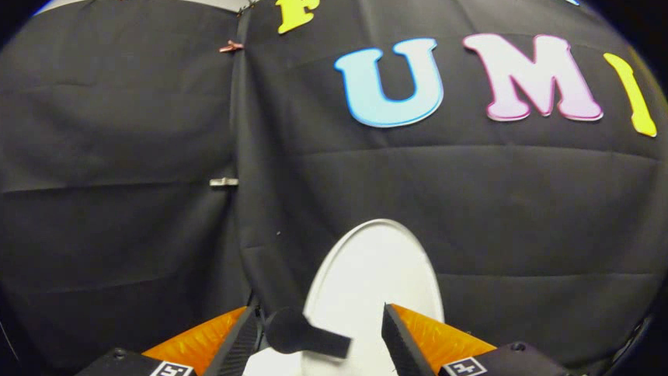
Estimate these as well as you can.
Between the spot at pixel 294,300 and the black cloth wall at 128,152, the one more in the foreground is the black cloth wall at 128,152.
The spot at pixel 141,308 and the black cloth wall at 128,152 are 26.7 inches apart.
Straight-line distance, the spot at pixel 294,300 to the spot at pixel 237,80: 48.0 inches.
For the spot at pixel 238,128 versus the spot at pixel 141,308, closer to the camera is the spot at pixel 141,308.
Of the spot at pixel 284,169 and the spot at pixel 476,141, the one sitting further away is the spot at pixel 284,169.
By my estimate, the spot at pixel 255,91 is 41.5 inches from the camera.
